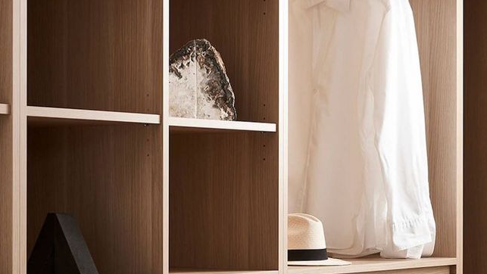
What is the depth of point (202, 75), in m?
2.631
